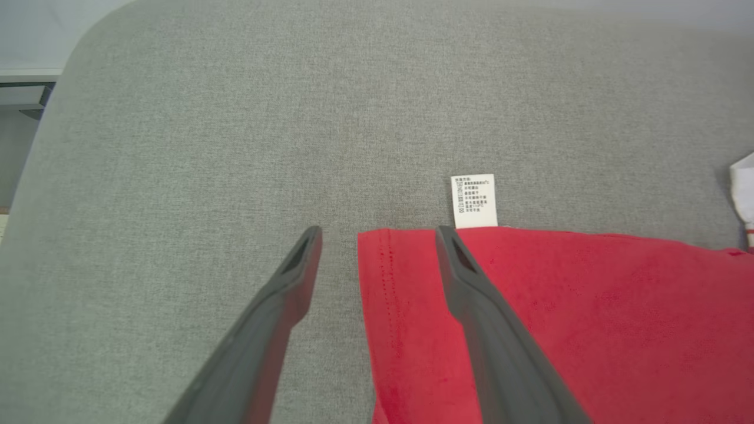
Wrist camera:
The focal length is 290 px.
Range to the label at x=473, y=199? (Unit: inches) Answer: ~6.7 in
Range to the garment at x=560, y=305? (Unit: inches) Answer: ~5.9 in
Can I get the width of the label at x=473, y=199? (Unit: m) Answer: ~0.026 m
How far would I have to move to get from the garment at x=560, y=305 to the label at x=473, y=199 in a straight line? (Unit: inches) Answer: ~2.9 in
